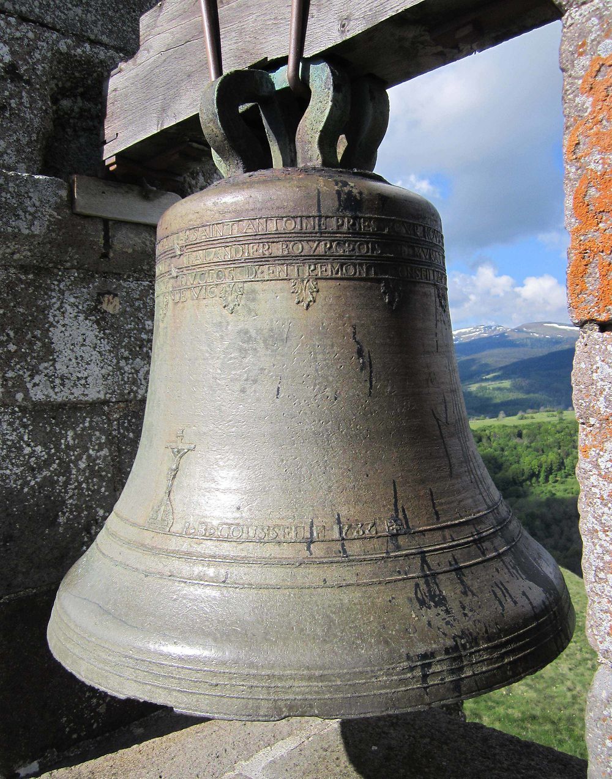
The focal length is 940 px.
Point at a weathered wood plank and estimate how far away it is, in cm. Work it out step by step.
Location: (119, 201)
Edges: (73, 194), (169, 207)
Size in the image = sqrt((169 - 73)^2 + (207 - 194)^2) = 97 px
True size ≈ 18.1 cm
Distance from the camera = focal length * true size / size in the image = 940 * 18.1 / 97 = 175.4 cm
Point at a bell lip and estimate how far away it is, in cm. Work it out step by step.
Location: (293, 688)
Edges: (59, 661), (566, 646)
Size in the image = sqrt((566 - 59)^2 + (661 - 646)^2) = 507 px
True size ≈ 59.2 cm
Distance from the camera = focal length * true size / size in the image = 940 * 59.2 / 507 = 109.8 cm
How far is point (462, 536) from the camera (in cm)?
118.7
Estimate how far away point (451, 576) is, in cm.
115.3
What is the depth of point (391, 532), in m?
1.157
